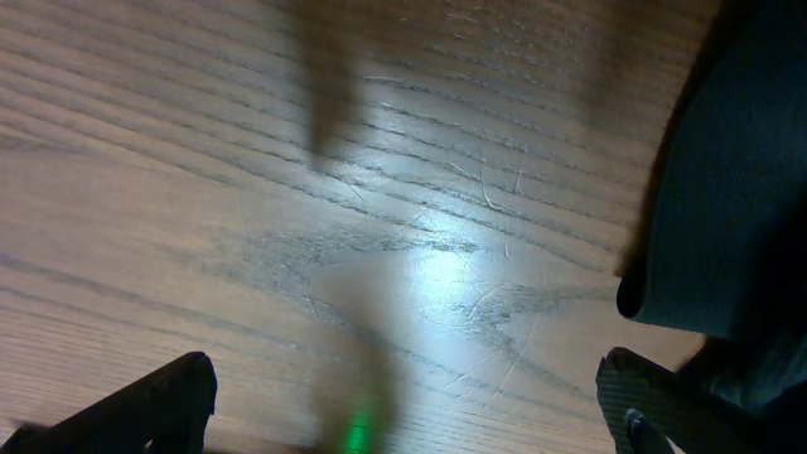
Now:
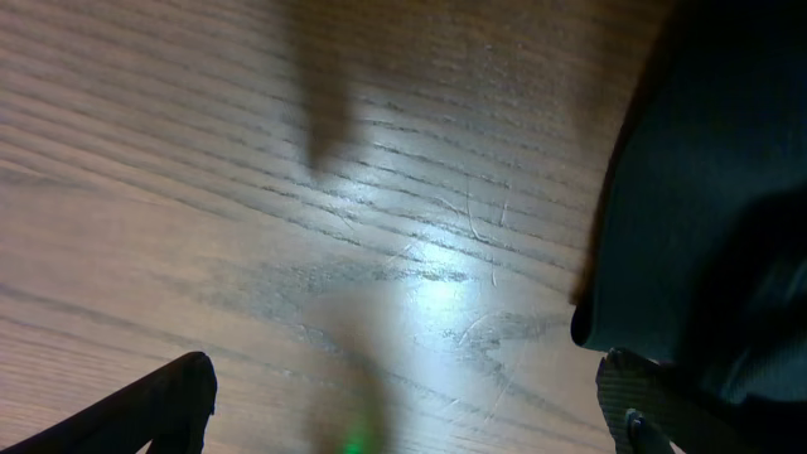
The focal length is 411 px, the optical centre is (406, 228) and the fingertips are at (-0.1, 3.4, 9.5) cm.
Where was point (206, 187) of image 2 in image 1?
[208, 152]
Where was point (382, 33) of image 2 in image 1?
out of view
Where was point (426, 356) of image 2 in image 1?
[435, 329]
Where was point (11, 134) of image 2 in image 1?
[5, 96]
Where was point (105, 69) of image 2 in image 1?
[99, 25]
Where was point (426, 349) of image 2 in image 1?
[435, 323]
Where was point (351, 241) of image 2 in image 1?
[358, 209]
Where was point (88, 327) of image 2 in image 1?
[91, 299]
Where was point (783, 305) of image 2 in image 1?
out of view
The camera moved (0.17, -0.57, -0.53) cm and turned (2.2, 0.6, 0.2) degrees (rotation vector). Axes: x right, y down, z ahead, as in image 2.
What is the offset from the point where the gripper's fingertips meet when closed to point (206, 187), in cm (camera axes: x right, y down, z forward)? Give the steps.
Same point in image 1: (208, 152)
Lens distortion: small
Without the rotation = (208, 152) rotated by (-2.2, -0.6, -0.2) degrees = (204, 169)
Shift in y = 169 - 187 = -18 px
Pixels from centre = 169 - 228 = -59 px
Depth = (focal length · move down - pixels from centre · move ahead) / shift = (411 · (-0.57) - (-59) · (-0.53)) / (-18) = (-234.27 - 31.27) / (-18) = -265.54 / (-18) = 14.8 cm
Right of the camera = (x - centre x) · depth / focal length = (206 - 406) · 14.8 / 411 = -7.2 cm
Down from the camera = (y - centre y) · depth / focal length = (187 - 228) · 14.8 / 411 = -1.5 cm
From the fingertips = (right, down, depth) - fingertips = (-7.2, -1.5, 14.8) - (-0.1, 3.4, 9.5) = (-7.1, -4.9, 5.3) cm
Between the fingers? no
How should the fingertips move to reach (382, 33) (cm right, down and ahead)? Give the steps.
Same point in image 1: out of view, so can't triangulate
Depth by eye ≈ 11.4 cm
Right of the camera = (x - centre x) · depth / focal length = (382 - 406) · 11.4 / 411 = -0.7 cm
Down from the camera = (y - centre y) · depth / focal length = (33 - 228) · 11.4 / 411 = -5.4 cm
From the fingertips = (right, down, depth) - fingertips = (-0.7, -5.4, 11.4) - (-0.1, 3.4, 9.5) = (-0.6, -8.8, 1.9) cm
Between the fingers? no
